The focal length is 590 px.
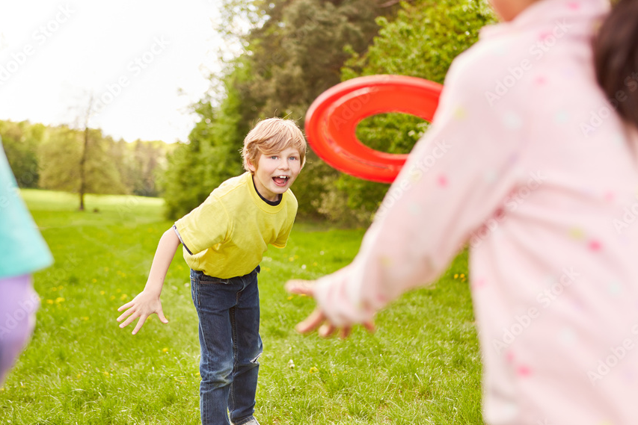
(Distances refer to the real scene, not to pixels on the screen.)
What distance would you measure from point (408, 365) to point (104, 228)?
1281cm

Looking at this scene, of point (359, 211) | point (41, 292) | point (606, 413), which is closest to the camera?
point (606, 413)

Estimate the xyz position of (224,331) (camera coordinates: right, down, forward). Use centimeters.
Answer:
(-50, 63, 313)

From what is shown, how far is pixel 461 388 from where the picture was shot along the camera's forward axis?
4071 mm

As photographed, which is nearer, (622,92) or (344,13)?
(622,92)

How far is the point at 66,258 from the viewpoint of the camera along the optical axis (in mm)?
10771

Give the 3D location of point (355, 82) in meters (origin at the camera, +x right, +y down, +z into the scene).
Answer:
(0.14, -0.51, 2.29)

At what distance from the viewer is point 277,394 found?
4.11 metres

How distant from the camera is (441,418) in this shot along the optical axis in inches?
143

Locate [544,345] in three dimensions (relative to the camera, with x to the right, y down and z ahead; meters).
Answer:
(0.43, 0.26, 1.14)

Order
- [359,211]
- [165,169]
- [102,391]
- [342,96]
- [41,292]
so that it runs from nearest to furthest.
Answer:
1. [342,96]
2. [102,391]
3. [41,292]
4. [359,211]
5. [165,169]

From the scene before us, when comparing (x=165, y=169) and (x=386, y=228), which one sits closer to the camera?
(x=386, y=228)

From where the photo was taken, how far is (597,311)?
1128 millimetres

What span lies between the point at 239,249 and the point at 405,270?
192 centimetres

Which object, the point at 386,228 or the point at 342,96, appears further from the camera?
the point at 342,96

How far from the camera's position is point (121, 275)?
8846mm

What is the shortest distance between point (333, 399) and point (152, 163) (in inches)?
936

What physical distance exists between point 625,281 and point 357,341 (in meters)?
4.17

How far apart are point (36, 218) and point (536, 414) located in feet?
65.1

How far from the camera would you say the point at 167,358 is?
4880 millimetres

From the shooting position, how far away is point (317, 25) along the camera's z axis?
18.2m

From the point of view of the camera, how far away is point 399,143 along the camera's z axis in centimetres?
1178

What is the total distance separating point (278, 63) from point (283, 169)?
1878 cm
